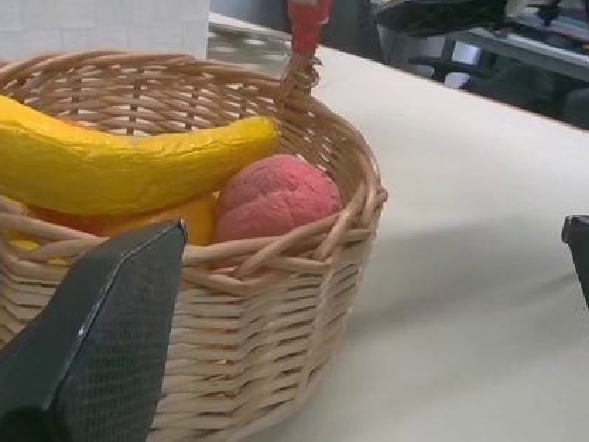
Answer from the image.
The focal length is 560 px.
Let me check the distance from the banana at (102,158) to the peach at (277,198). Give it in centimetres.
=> ~6.9 cm
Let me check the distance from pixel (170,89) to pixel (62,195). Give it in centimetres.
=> ~12.6 cm
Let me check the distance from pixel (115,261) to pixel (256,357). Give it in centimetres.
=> ~13.1 cm
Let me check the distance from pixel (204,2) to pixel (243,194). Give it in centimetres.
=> ~34.8 cm
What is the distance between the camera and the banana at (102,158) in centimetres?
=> ~21.5 cm
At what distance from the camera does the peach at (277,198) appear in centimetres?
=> ~22.6 cm
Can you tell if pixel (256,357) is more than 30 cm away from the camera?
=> No
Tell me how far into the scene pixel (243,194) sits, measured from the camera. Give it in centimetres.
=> ~23.6 cm
